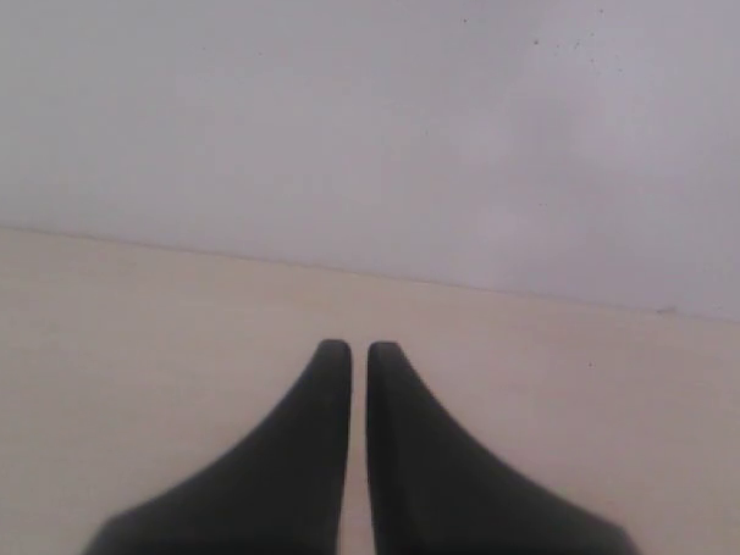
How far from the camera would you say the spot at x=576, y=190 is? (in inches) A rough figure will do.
25in
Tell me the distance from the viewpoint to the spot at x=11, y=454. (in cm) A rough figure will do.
39cm
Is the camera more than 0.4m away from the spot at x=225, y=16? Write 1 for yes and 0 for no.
1
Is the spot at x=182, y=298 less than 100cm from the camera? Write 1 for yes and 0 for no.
1
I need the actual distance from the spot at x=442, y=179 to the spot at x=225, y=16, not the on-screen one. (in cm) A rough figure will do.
26cm
